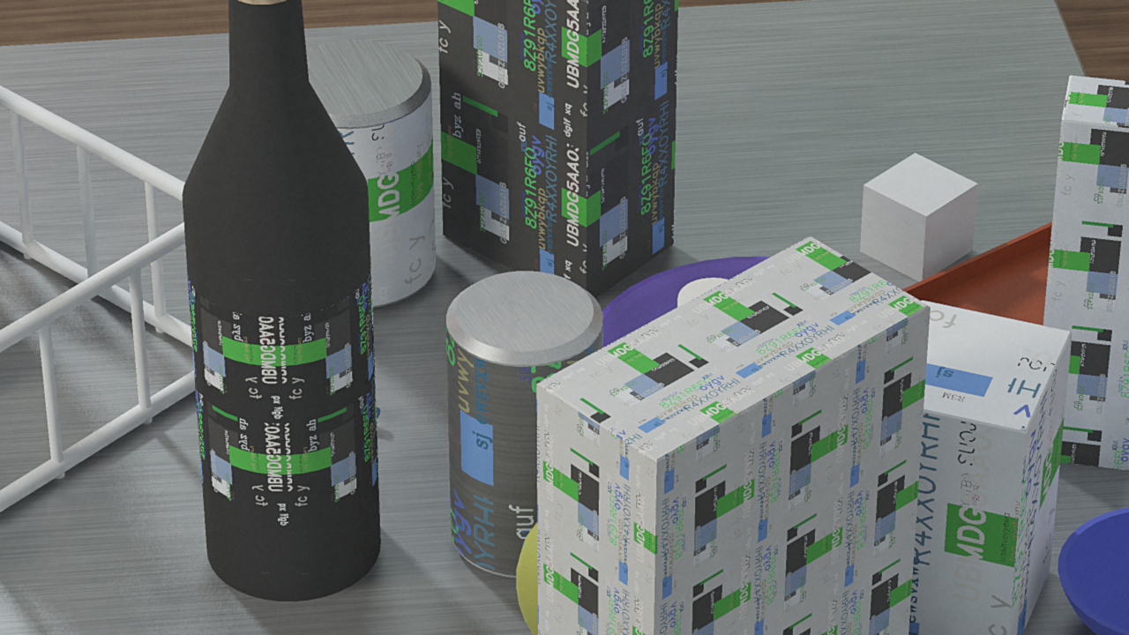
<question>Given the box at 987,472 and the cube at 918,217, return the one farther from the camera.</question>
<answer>The cube.</answer>
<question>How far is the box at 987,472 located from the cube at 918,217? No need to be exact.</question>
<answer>29 centimeters.</answer>
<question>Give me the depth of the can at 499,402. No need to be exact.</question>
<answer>161 centimeters.</answer>
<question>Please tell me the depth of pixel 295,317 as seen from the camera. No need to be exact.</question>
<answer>157 centimeters.</answer>
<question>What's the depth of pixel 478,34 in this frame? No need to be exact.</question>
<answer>180 centimeters.</answer>
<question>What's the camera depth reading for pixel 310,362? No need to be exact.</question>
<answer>159 centimeters.</answer>
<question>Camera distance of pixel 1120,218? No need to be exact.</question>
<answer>166 centimeters.</answer>
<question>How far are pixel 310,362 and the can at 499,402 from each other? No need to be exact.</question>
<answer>8 centimeters.</answer>
